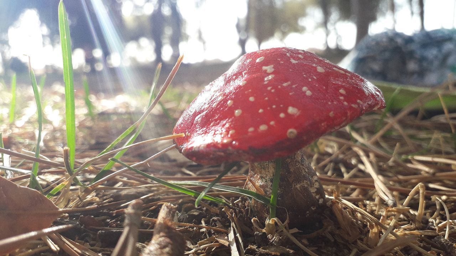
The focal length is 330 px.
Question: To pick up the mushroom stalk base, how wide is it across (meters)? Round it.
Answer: approximately 0.03 meters

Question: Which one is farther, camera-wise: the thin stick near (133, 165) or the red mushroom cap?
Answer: the thin stick

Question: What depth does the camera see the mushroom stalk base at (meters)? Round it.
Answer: approximately 0.15 meters

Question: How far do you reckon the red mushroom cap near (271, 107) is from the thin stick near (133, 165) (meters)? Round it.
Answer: approximately 0.08 meters

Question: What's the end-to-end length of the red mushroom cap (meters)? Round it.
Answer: approximately 0.07 meters

